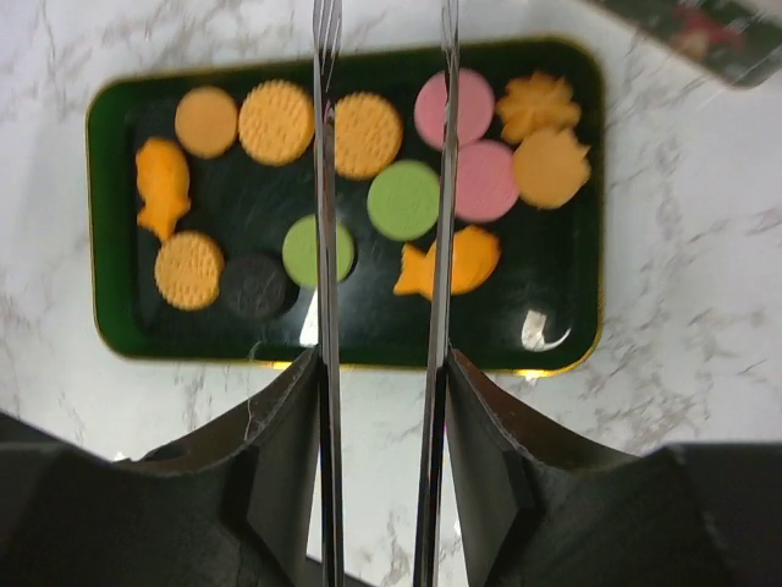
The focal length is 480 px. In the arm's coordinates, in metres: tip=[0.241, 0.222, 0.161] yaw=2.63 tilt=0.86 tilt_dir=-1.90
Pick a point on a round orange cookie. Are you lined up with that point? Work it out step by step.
Round orange cookie: pixel (368, 127)
Spot straight below the gripper: (432, 324)
Error right in the picture ~ -0.036 m
Error up in the picture ~ 0.115 m
Picture right, in the arm's axes = (cos(yaw), sin(yaw)) = (cos(2.63), sin(2.63)) = (-0.872, 0.490)
Picture up, in the arm's axes = (-sin(yaw), cos(yaw)) = (-0.490, -0.872)
Move = error right * picture right + error up * picture up = -0.036 * (-0.872, 0.490) + 0.115 * (-0.490, -0.872) = (-0.025, -0.118) m
Goal = tip + move = (0.241, 0.222) + (-0.025, -0.118) = (0.216, 0.104) m
Length of the move = sqrt((-0.025)**2 + (-0.118)**2) = 0.121 m
Lined up (within 0.02 m)? 0.121 >= 0.02, so no
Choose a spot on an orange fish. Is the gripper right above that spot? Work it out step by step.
Orange fish: pixel (161, 164)
Spot straight below the gripper: (432, 324)
Error right in the picture ~ -0.168 m
Error up in the picture ~ 0.099 m
Picture right, in the arm's axes = (cos(yaw), sin(yaw)) = (cos(2.63), sin(2.63)) = (-0.872, 0.490)
Picture up, in the arm's axes = (-sin(yaw), cos(yaw)) = (-0.490, -0.872)
Move = error right * picture right + error up * picture up = -0.168 * (-0.872, 0.490) + 0.099 * (-0.490, -0.872) = (0.098, -0.169) m
Goal = tip + move = (0.241, 0.222) + (0.098, -0.169) = (0.339, 0.053) m
Length of the move = sqrt(0.098**2 + (-0.169)**2) = 0.195 m
Lined up (within 0.02 m)? 0.195 >= 0.02, so no
